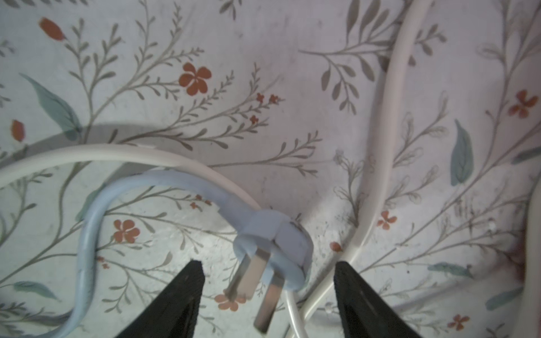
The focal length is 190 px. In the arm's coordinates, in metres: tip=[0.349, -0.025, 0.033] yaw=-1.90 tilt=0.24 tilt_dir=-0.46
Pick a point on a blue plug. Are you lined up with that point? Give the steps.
Blue plug: at (275, 248)
Going straight down, the gripper lands at: (269, 273)
Error right in the picture ≈ 0.001 m
Error up in the picture ≈ 0.024 m
Picture right, in the arm's axes = (cos(yaw), sin(yaw)) = (cos(-1.90), sin(-1.90)) = (-0.323, -0.946)
Picture up, in the arm's axes = (-sin(yaw), cos(yaw)) = (0.946, -0.323)
Move = error right · picture right + error up · picture up = 0.001 · (-0.323, -0.946) + 0.024 · (0.946, -0.323) = (0.022, -0.009) m
Target = tip + move = (0.349, -0.025) + (0.022, -0.009) = (0.371, -0.034) m
Distance to move = √(0.022² + (-0.009)²) = 0.024 m
Lined up (within 0.02 m)? 0.024 ≥ 0.02, so no
